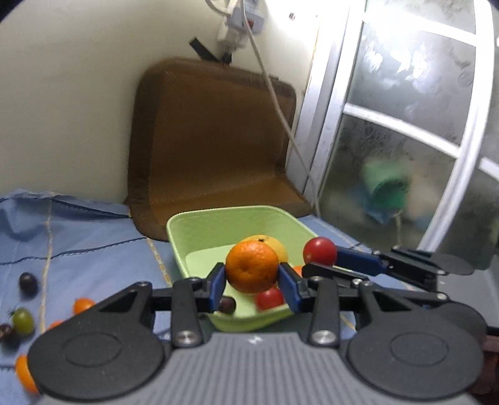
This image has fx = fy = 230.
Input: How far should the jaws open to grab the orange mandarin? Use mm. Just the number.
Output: 33
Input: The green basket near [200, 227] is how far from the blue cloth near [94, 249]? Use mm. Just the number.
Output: 158
